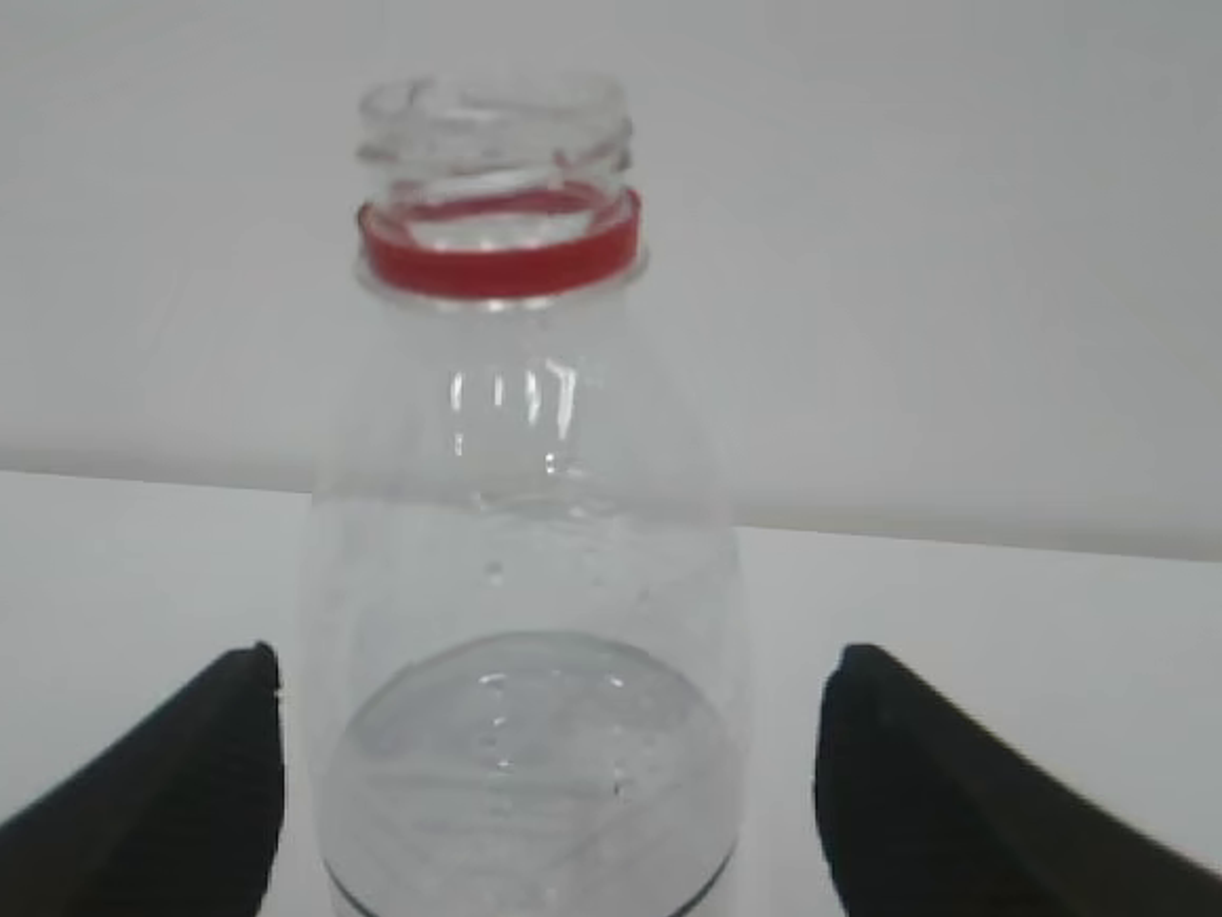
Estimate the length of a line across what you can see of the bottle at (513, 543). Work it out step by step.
Real span ≈ 17.6 cm
Edges: (314, 543), (734, 543)
Span in pixels = 734 - 314 = 420 px
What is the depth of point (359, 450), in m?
0.46
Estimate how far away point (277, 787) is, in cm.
11.3
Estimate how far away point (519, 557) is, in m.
0.42
